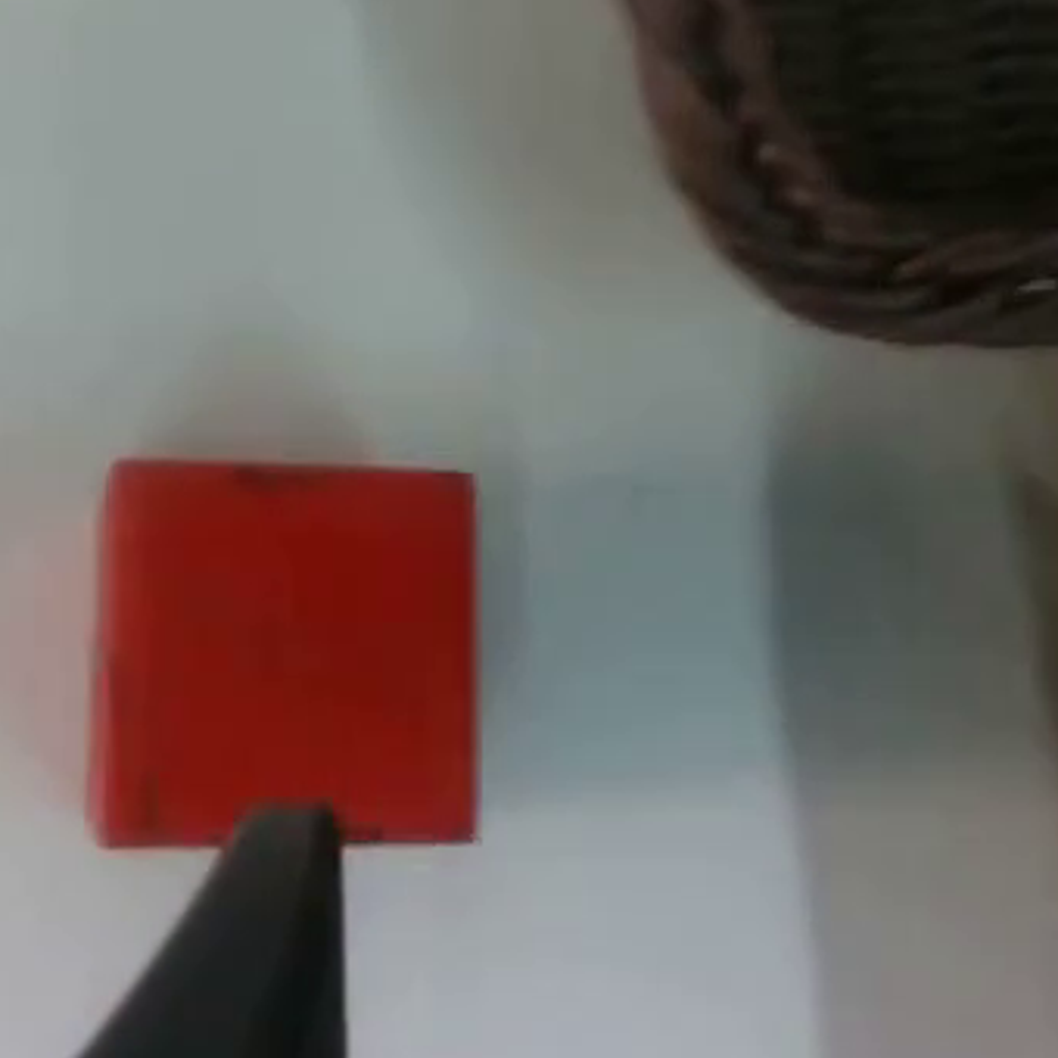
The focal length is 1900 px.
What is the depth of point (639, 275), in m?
0.316
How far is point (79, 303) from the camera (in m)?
0.296
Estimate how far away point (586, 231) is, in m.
0.315
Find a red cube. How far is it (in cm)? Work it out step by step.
Location: (290, 661)
Edges: (98, 653), (474, 653)
Span in the image = 474 - 98 = 376 px
True span: about 4.9 cm
Distance from the camera = focal length * true span / span in the image = 1900 * 4.9 / 376 = 24.8 cm
